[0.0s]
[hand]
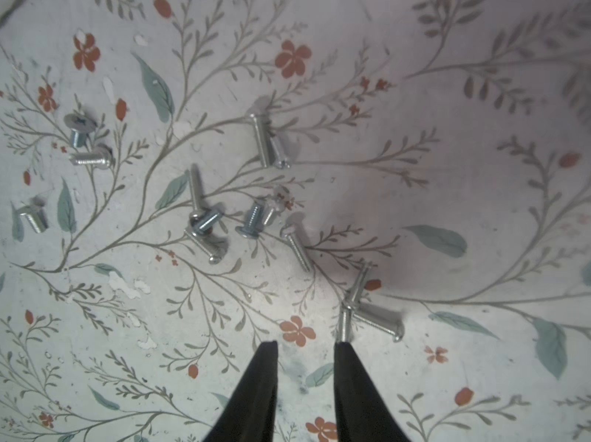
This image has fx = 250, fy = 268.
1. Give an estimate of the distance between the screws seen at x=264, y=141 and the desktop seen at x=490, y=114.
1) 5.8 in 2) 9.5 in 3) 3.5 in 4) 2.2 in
3
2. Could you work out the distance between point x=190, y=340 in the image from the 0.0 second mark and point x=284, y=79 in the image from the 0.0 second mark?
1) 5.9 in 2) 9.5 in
1
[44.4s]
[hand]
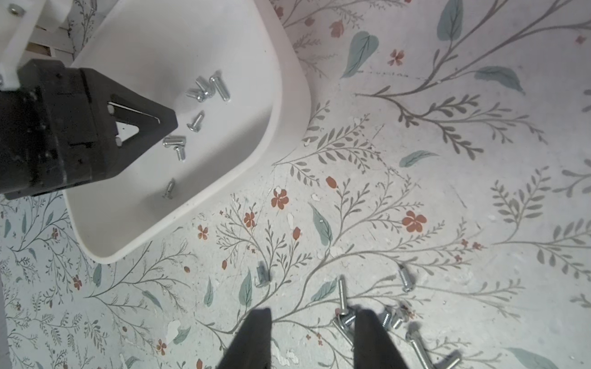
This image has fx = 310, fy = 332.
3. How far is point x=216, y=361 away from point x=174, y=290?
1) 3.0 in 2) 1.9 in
1
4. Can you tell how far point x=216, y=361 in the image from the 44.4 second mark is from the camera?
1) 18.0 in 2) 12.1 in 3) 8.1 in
2
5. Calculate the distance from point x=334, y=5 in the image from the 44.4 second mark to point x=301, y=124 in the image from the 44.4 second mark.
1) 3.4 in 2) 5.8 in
1
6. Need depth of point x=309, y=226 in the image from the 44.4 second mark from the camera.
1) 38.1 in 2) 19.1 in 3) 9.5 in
3
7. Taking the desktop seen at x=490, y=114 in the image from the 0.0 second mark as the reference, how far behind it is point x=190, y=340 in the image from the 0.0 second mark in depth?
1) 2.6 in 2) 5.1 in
1
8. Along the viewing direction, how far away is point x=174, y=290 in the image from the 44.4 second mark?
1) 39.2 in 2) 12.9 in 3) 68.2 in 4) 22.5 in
2
